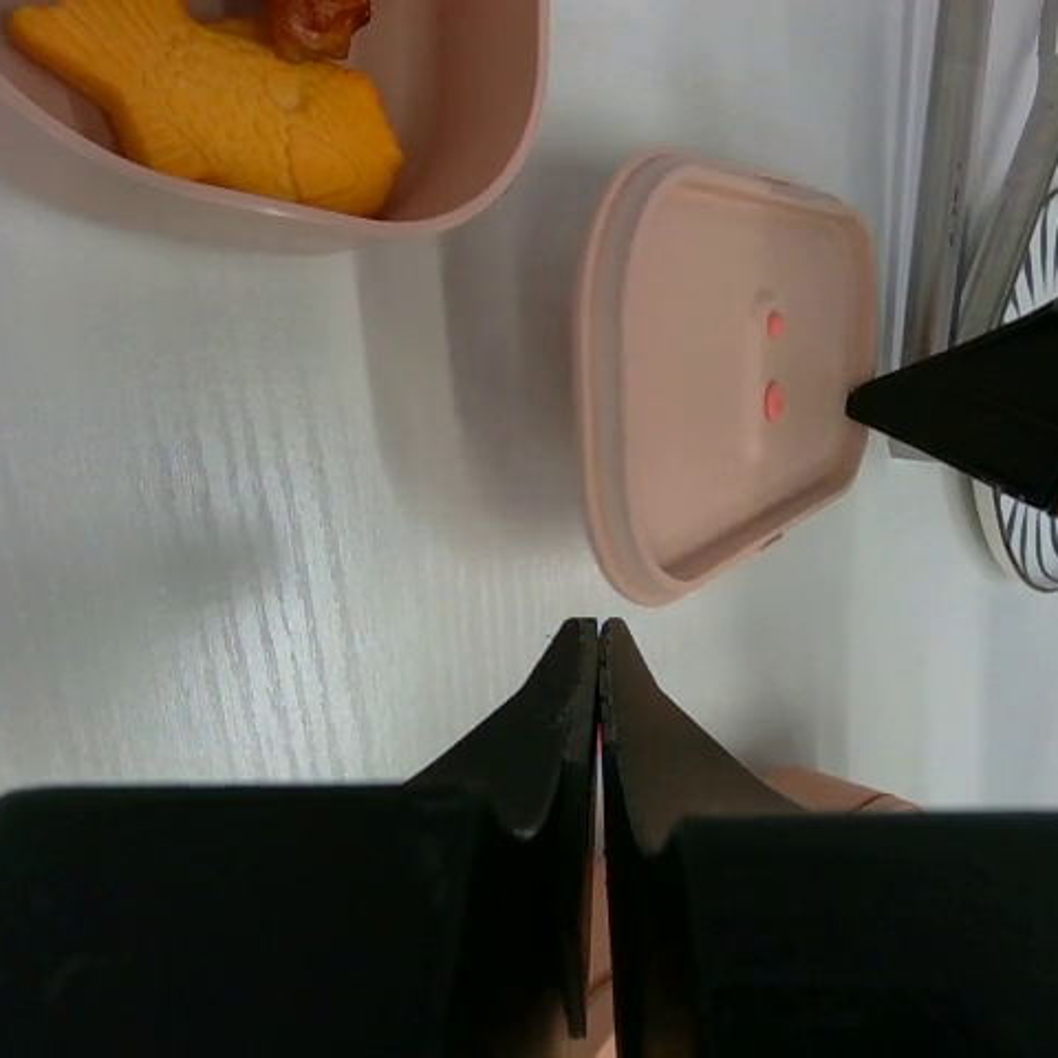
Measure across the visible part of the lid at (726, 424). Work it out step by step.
True span ~ 10.0 cm
Edges: (726, 168), (726, 565)
Span in the image = 565 - 168 = 397 px
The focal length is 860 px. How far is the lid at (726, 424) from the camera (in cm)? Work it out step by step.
Distance from the camera = focal length * true span / span in the image = 860 * 10.0 / 397 = 21.7 cm
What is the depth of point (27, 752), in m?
0.149
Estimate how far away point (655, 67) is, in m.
0.237
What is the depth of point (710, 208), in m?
0.214
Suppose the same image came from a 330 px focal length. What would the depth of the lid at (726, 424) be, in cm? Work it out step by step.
Distance from the camera = focal length * true span / span in the image = 330 * 10.0 / 397 = 8.3 cm
